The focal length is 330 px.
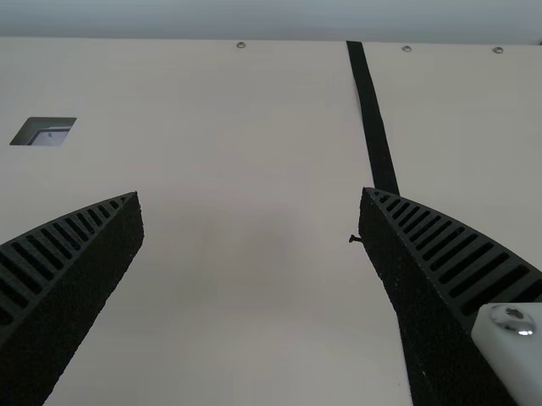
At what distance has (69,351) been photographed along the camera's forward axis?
79 millimetres

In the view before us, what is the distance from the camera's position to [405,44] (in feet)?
1.692

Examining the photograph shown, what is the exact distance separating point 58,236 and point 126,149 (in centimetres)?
32.2

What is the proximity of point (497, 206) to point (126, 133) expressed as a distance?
1.370 ft

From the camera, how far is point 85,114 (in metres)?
0.422

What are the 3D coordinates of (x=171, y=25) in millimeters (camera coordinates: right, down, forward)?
(-171, -301, 562)

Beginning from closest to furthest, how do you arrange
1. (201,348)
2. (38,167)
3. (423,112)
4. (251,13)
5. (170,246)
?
(201,348) < (170,246) < (38,167) < (423,112) < (251,13)

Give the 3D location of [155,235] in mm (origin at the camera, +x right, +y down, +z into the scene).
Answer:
(-110, 31, 314)

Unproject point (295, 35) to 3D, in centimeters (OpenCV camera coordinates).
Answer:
(4.0, -28.7, 56.6)

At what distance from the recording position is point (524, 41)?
554mm

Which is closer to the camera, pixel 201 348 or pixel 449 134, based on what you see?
pixel 201 348

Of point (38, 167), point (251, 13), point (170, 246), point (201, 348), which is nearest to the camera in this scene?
point (201, 348)

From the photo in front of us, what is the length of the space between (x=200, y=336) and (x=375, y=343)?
13.6cm

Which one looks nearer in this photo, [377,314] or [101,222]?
[101,222]

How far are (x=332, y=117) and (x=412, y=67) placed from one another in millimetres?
171

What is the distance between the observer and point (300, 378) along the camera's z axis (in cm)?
24.1

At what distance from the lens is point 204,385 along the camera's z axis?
0.238 meters

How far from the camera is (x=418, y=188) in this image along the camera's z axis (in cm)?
34.4

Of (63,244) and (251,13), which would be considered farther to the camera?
(251,13)

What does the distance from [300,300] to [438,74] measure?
1.282ft

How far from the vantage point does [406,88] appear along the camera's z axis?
448 millimetres

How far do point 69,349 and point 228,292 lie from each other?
20.6 cm

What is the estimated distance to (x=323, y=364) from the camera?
24.7 cm
